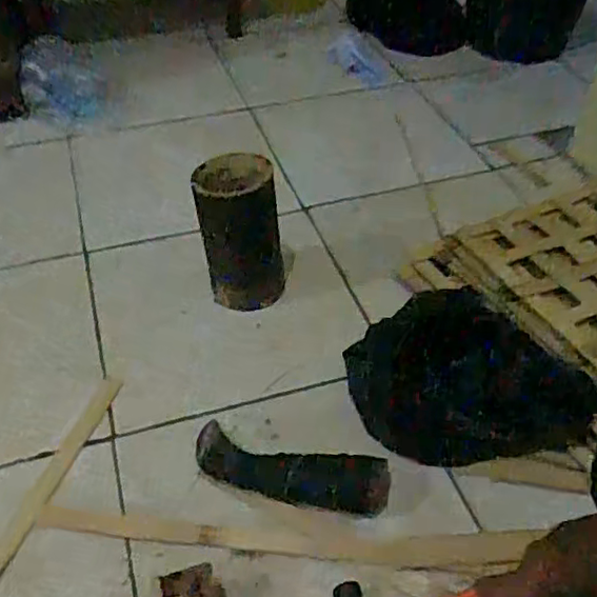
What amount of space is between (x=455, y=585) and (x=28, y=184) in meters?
0.925

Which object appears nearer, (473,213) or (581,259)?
(581,259)

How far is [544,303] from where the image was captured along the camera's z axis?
0.732m

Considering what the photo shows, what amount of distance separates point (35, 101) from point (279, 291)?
53.3 cm

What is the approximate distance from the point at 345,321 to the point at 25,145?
625 mm

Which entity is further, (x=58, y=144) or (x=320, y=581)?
(x=58, y=144)

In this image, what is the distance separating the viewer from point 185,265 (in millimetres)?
835

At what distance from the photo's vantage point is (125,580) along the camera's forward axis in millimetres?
563

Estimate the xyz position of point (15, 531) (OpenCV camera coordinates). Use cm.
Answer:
(-25.1, 20.6, 59.3)

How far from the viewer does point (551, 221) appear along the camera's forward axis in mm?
840

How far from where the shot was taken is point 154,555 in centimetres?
57.7

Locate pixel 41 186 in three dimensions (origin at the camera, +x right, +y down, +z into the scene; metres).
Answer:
(-0.436, -0.189, 1.143)

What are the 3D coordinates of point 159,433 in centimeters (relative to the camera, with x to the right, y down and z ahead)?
(-13.7, 13.3, 66.0)

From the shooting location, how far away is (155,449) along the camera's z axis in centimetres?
64.7

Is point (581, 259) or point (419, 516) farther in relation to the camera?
point (581, 259)

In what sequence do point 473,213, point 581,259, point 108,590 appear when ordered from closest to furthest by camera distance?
point 108,590 < point 581,259 < point 473,213

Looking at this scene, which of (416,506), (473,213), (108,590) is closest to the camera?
(108,590)

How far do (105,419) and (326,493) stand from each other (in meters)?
0.237

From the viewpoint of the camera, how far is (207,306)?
79.8 cm

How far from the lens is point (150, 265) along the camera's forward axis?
0.831 meters

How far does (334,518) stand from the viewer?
1.983 feet

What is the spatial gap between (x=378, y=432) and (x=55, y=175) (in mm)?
760
